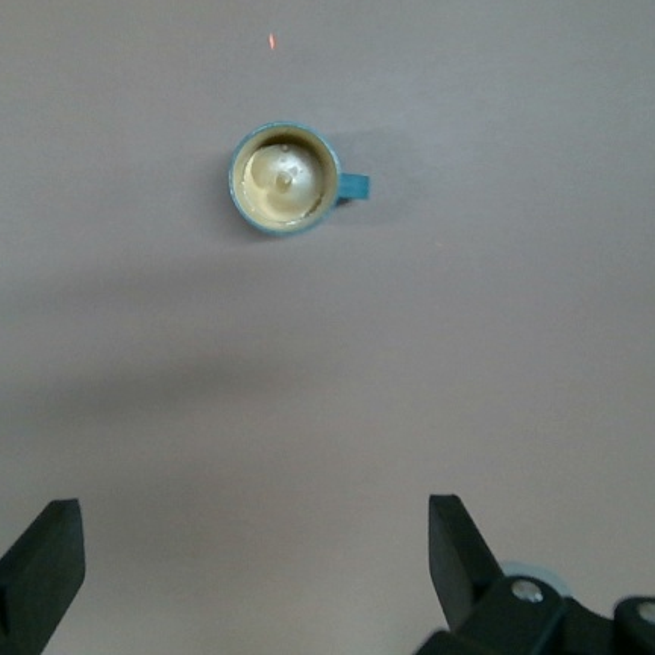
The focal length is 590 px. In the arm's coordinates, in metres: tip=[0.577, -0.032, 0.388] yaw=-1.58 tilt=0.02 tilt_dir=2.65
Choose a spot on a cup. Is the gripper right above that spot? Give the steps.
Cup: at (288, 181)
Spot straight below the gripper: (283, 301)
Error right in the picture: about 0.007 m
Error up in the picture: about 0.109 m
Picture right, in the arm's axes = (cos(yaw), sin(yaw)) = (cos(-1.58), sin(-1.58)) = (-0.009, -1.000)
Picture up, in the arm's axes = (-sin(yaw), cos(yaw)) = (1.000, -0.009)
Move = error right * picture right + error up * picture up = 0.007 * (-0.009, -1.000) + 0.109 * (1.000, -0.009) = (0.109, -0.008) m
New position = tip + move = (0.577, -0.032) + (0.109, -0.008) = (0.686, -0.040) m
Distance to move = sqrt(0.109^2 + (-0.008)^2) = 0.109 m
Lined up (within 0.02 m)? 0.109 >= 0.02, so no
